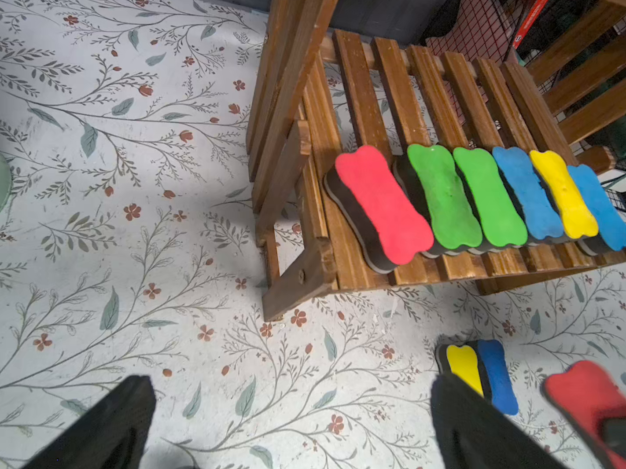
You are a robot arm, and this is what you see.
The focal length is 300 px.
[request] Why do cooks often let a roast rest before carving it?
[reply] Resting helps the meat hold on to its juices when it is cut.
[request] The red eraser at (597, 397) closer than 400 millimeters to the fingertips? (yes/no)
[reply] yes
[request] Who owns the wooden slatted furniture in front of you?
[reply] I can't tell who owns it from a photo.
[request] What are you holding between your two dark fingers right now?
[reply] Nothing.
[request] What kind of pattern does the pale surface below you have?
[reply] It has a botanical pattern of thin branches, leaves and small reddish-brown flowers.
